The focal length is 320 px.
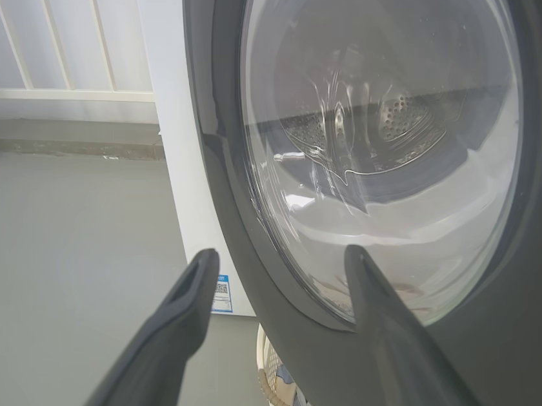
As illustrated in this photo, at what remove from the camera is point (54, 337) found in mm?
601

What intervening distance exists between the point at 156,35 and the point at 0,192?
3.307 feet

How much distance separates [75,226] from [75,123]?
65.1 cm

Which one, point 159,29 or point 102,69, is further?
point 102,69

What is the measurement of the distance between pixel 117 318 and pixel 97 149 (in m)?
0.781

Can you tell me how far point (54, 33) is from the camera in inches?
41.95

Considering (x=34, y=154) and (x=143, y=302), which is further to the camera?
(x=34, y=154)

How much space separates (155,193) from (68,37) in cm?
61.0

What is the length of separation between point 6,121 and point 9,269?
2.997 ft

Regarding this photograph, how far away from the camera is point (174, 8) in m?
0.350

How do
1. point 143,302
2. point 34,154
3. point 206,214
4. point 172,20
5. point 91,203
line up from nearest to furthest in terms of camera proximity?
point 172,20
point 206,214
point 143,302
point 91,203
point 34,154

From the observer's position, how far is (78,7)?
102.1cm

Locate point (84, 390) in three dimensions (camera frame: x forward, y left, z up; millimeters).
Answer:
(516, 297, -301)

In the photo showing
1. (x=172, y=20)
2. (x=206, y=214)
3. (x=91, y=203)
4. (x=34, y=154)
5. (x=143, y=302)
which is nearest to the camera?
(x=172, y=20)

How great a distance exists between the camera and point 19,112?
51.61 inches

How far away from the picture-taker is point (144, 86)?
1153 mm

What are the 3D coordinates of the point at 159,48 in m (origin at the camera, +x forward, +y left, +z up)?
(0.373, 0.129, 0.180)

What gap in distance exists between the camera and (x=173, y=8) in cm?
35.5

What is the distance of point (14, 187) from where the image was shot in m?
1.062

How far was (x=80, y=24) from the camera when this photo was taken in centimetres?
104.9

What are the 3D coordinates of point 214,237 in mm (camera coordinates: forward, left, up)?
(514, 90, -56)

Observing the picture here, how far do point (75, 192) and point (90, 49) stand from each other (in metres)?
0.491

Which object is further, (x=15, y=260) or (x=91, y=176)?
(x=91, y=176)
